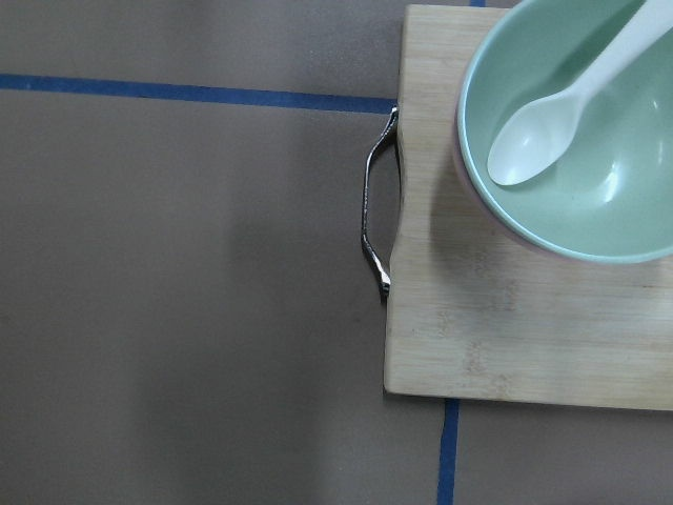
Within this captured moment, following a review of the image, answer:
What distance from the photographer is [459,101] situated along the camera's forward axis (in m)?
0.230

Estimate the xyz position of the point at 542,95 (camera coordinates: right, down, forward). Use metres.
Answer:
(0.115, -0.088, 0.273)

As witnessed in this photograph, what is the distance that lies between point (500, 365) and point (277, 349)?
13.5cm

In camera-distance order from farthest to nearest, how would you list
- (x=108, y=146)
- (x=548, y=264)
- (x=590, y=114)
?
(x=108, y=146) → (x=548, y=264) → (x=590, y=114)

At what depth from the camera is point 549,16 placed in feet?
0.786

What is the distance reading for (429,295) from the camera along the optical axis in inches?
11.50

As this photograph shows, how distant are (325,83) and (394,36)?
54mm

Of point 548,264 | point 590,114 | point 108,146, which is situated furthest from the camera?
point 108,146

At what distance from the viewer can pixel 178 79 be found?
314mm

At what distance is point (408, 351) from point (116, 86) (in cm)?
25.0

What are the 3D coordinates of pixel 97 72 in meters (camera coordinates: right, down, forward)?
(-0.156, -0.116, 0.315)

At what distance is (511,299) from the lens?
0.953ft

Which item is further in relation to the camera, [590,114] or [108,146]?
[108,146]

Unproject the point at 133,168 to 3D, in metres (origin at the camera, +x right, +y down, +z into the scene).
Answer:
(-0.131, -0.053, 0.312)

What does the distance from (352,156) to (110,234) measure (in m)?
0.162

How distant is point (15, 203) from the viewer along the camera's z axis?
0.312 m

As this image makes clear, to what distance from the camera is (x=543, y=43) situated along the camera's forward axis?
0.253 metres

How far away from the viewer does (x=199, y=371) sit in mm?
305

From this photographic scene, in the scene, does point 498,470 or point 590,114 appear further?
point 498,470

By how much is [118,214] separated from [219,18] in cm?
14.2

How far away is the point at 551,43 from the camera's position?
0.255m

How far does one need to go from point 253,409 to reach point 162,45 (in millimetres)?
240

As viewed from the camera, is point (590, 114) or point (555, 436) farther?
point (555, 436)
